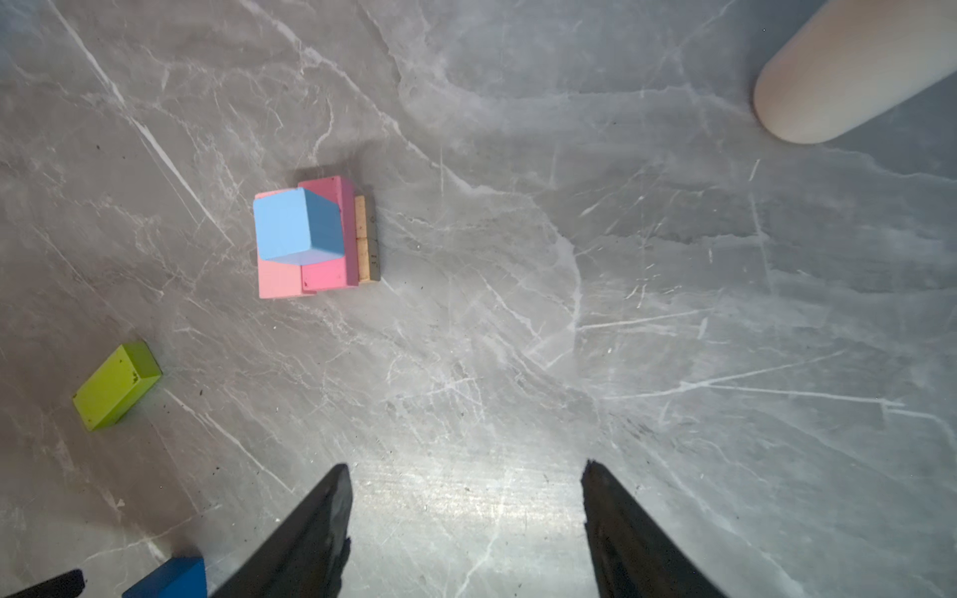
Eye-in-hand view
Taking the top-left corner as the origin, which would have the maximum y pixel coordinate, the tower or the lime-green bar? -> the lime-green bar
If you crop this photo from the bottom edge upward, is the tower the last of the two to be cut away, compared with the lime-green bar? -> yes
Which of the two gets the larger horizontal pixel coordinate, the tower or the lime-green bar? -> the tower
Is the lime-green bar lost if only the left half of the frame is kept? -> no
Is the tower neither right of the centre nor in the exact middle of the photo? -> yes
